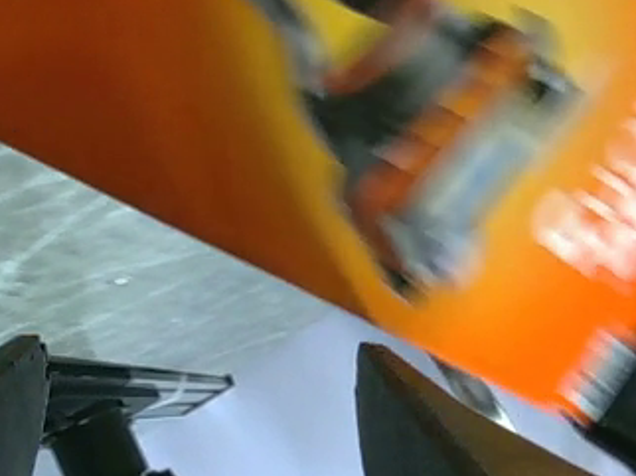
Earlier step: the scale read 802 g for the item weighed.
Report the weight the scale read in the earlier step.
802 g
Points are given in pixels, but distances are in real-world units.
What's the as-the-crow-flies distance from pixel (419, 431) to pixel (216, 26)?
6.6 cm
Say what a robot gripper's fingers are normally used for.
Grasping and holding objects.
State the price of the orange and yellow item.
Can't tell from the photo.
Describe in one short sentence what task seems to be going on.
A gripper seems to be reaching for or handling a brightly coloured package.
